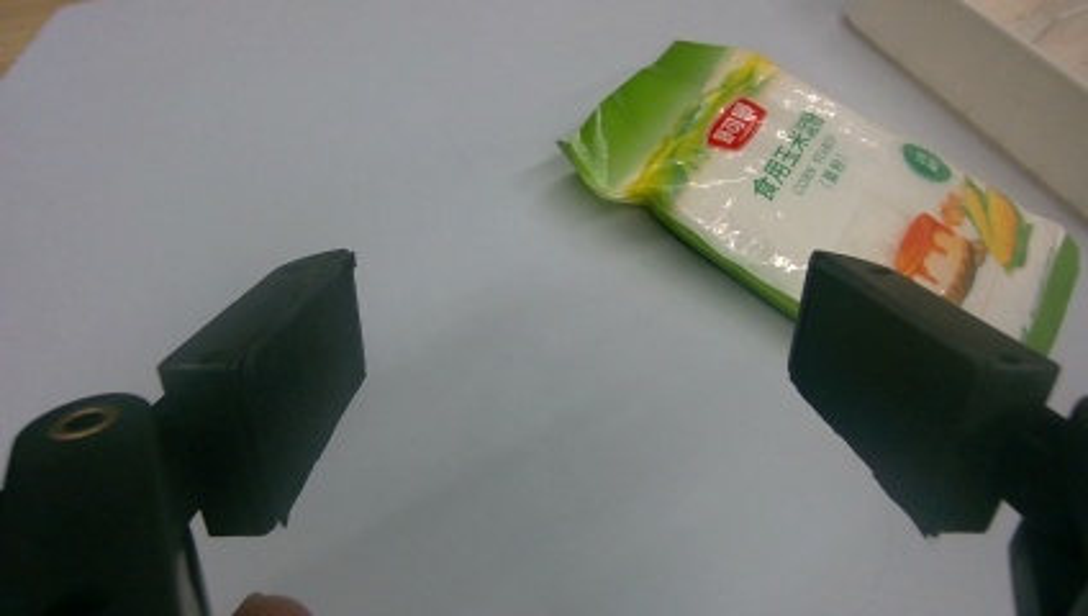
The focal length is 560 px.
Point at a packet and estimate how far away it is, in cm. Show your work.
Pixel: (719, 145)
Opposite edges: (614, 94), (1049, 341)
Apparent size = √((1049 - 614)² + (341 - 94)²) = 500 px
True size ≈ 21.8 cm
Depth = focal length · true size / apparent size = 560 · 21.8 / 500 = 24.4 cm
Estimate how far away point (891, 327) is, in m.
0.078
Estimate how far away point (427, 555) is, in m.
0.180
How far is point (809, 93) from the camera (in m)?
0.279
